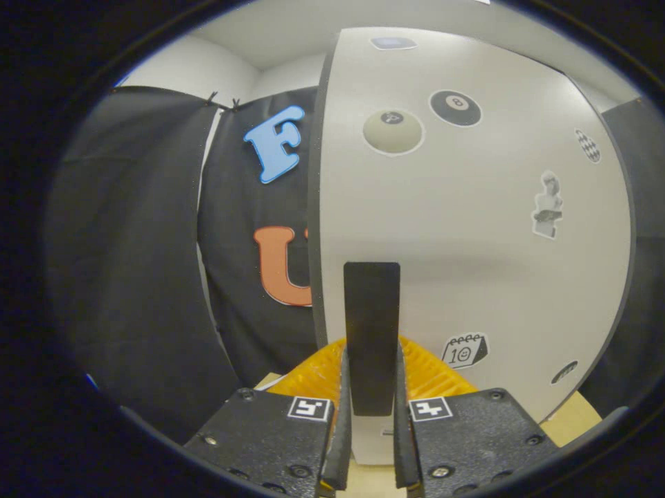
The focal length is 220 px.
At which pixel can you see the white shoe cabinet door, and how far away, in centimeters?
(474, 236), 13.8 centimeters

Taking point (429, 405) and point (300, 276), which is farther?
point (300, 276)

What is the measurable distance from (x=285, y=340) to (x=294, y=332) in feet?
0.219

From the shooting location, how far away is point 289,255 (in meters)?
0.800

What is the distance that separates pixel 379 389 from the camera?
0.121 metres

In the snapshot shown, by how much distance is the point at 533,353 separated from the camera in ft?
0.416

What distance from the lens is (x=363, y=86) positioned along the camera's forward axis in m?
0.144

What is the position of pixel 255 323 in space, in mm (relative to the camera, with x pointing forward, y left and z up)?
(859, 336, -354)

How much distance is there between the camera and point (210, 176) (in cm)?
88.2

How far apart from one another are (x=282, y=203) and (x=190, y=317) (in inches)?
27.24

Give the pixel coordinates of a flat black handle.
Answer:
(372, 332)

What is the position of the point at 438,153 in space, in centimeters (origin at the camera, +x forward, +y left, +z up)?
(13.9, -7.6, 8.4)

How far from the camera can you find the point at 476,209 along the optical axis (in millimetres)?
136

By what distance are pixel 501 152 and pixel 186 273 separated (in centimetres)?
104.7

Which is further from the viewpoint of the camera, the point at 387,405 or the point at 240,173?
the point at 240,173

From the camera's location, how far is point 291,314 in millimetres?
814

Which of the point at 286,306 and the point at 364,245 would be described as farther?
the point at 286,306

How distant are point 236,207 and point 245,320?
0.542 metres

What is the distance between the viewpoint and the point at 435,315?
0.147 meters
